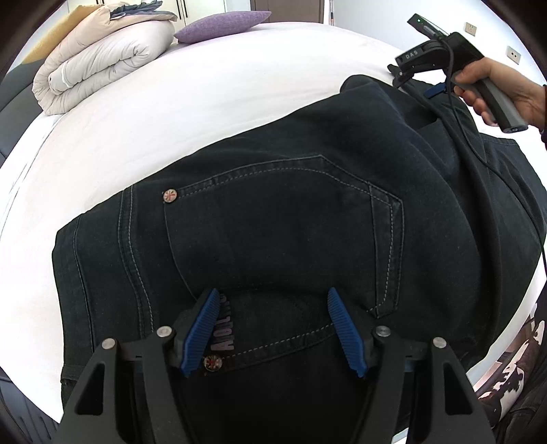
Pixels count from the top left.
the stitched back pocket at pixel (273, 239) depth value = 0.130 m
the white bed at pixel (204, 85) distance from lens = 0.287 m
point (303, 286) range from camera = 0.124 m
